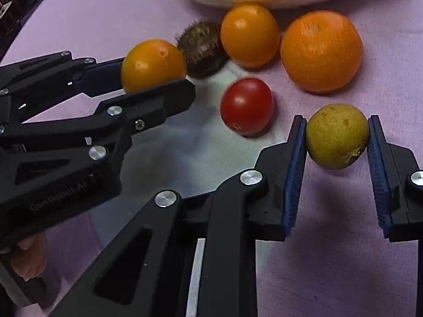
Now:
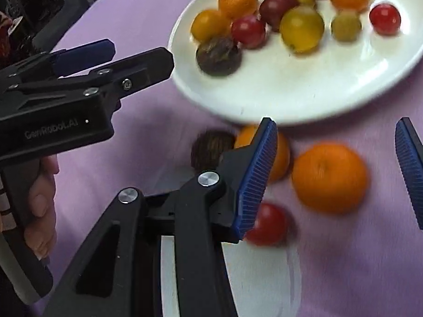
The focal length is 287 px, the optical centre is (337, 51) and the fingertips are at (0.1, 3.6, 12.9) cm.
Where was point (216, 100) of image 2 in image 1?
out of view
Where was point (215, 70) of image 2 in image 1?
out of view
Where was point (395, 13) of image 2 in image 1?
out of view
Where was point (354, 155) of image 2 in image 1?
[346, 20]
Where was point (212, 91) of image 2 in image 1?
out of view
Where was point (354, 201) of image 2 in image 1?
[348, 72]
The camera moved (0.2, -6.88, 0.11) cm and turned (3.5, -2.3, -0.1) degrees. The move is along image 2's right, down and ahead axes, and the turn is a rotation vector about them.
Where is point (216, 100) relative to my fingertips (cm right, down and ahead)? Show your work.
Same point in image 1: out of view, so can't triangulate
Estimated depth ≈ 21.4 cm
Right of the camera ≈ -9.7 cm
Down from the camera ≈ 3.9 cm
Offset = (right, down, depth) - fingertips = (-9.7, 3.9, 21.4) - (0.1, 3.6, 12.9) = (-9.8, 0.3, 8.5) cm
Between the fingers? no
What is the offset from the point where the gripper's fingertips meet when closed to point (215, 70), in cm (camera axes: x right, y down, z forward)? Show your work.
Same point in image 1: out of view, so can't triangulate
Estimated depth ≈ 23.4 cm
Right of the camera ≈ -10.6 cm
Down from the camera ≈ 1.6 cm
Offset = (right, down, depth) - fingertips = (-10.6, 1.6, 23.4) - (0.1, 3.6, 12.9) = (-10.7, -2.0, 10.5) cm
Between the fingers? no
